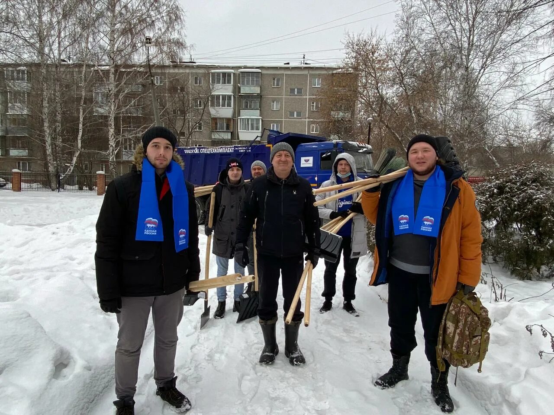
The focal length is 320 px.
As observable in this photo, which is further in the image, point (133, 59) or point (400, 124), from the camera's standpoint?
point (133, 59)

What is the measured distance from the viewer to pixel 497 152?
12.7 metres

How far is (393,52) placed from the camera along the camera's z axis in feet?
45.0

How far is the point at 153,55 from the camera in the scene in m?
18.1

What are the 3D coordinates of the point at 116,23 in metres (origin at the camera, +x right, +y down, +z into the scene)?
(-8.65, -9.91, 17.08)

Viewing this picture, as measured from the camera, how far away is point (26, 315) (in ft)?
7.88

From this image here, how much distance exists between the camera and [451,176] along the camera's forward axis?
218 centimetres

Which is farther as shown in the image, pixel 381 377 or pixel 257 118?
pixel 257 118

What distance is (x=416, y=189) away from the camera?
233 centimetres

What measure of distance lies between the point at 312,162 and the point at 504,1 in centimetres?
728

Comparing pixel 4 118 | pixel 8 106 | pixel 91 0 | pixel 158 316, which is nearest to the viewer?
pixel 158 316

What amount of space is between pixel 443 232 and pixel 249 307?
7.76ft

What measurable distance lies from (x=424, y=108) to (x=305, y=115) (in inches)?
1004

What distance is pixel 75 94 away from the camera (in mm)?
20156

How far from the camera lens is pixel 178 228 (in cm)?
212

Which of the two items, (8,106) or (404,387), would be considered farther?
(8,106)

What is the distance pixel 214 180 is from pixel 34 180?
50.2ft

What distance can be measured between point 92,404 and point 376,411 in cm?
198

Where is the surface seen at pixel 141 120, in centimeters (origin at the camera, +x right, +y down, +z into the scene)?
(-1166, -746, 2727)

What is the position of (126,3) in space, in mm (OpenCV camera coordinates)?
(-8082, -10934, 17000)

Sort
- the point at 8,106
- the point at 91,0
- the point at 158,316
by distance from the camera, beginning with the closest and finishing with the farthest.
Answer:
the point at 158,316 < the point at 91,0 < the point at 8,106

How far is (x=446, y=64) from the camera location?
1207 centimetres

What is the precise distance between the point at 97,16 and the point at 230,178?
18643 millimetres
